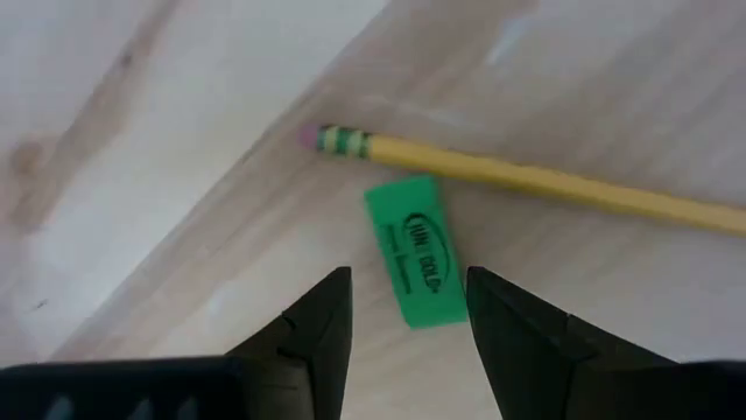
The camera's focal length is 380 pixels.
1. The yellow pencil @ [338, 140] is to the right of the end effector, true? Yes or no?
no
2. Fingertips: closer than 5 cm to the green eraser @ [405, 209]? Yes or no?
yes
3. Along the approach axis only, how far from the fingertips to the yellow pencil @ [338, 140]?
The yellow pencil @ [338, 140] is 0.016 m ahead.
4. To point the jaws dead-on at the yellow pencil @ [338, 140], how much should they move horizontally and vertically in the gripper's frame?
It's 0.021 m left and 0.038 m up in the gripper's frame.
